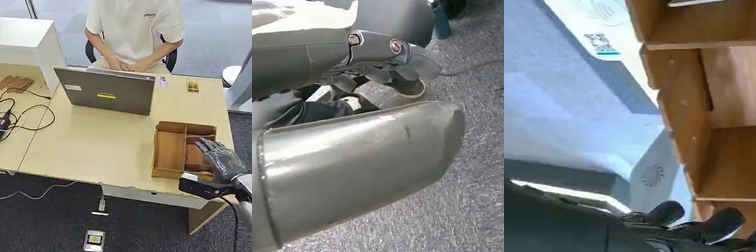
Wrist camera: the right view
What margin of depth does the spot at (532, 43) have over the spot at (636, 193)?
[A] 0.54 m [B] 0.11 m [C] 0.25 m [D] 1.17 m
A
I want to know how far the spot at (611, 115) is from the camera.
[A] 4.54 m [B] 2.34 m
B
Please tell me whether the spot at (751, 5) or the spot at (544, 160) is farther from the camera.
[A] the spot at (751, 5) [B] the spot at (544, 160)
B
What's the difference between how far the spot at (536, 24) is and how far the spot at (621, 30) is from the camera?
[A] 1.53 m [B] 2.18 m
A
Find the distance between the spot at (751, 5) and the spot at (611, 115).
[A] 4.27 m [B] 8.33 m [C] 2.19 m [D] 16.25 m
C
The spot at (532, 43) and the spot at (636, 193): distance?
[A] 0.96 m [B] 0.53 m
A
